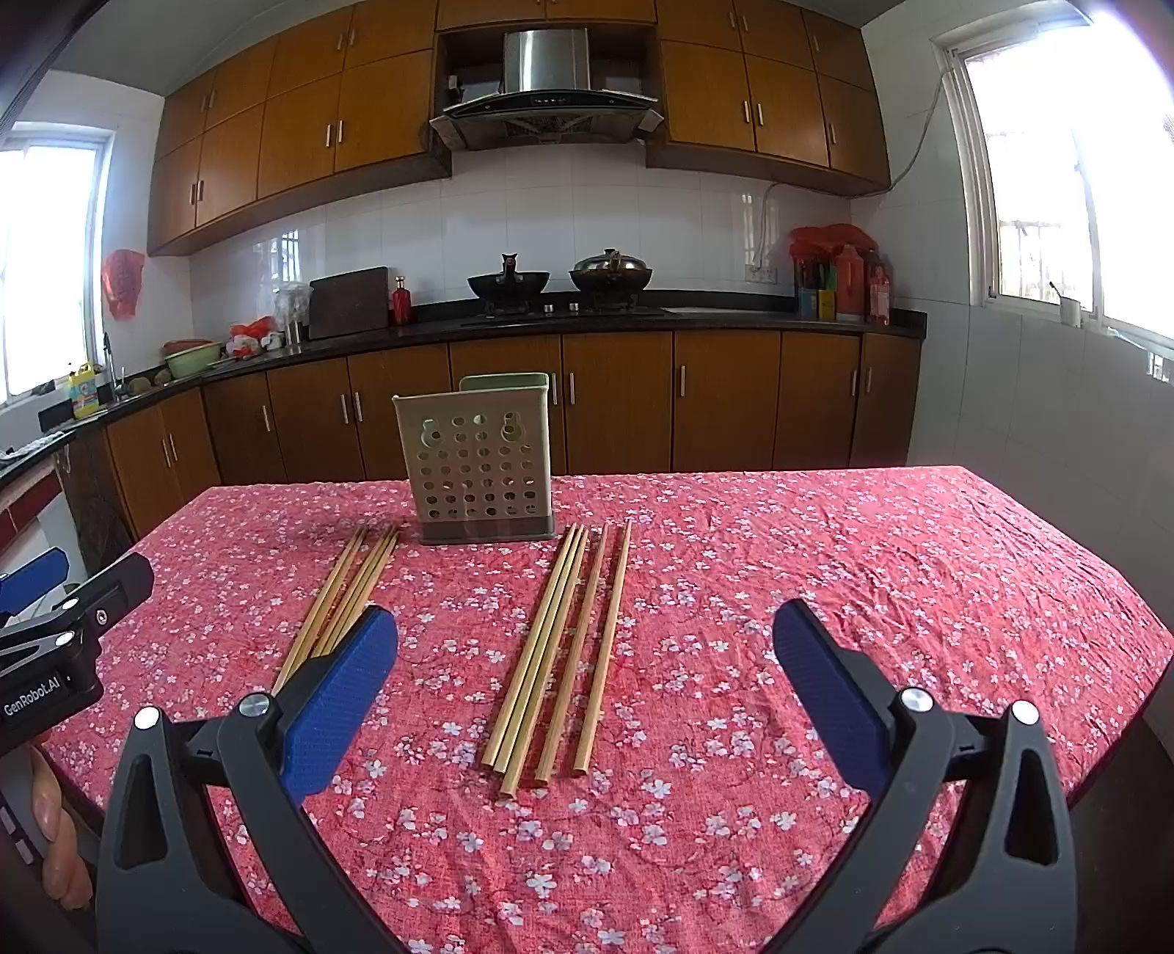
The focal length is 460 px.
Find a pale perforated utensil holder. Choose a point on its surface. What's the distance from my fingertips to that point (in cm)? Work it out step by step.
Where the fingertips would meet: at (590, 602), depth ≈ 12.9 cm
Pale perforated utensil holder: at (478, 442), depth ≈ 37.7 cm
Ahead = object depth - fingertip depth = 37.7 - 12.9 = 24.8 cm
Right of the fingertips ≈ -9.2 cm
Down from the fingertips ≈ -6.6 cm
Straight-line distance = √(ahead² + right² + down²) = √(24.8² + (-9.2)² + (-6.6)²) = 27.3 cm
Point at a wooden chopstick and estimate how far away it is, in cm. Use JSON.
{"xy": [593, 581], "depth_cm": 34.7}
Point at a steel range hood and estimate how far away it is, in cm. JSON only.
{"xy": [548, 100], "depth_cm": 121.4}
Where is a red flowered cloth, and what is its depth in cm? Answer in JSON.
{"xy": [711, 809], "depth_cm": 16.9}
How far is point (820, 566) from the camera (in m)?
0.357
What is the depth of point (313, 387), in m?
1.420
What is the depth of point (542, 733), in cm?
21.9
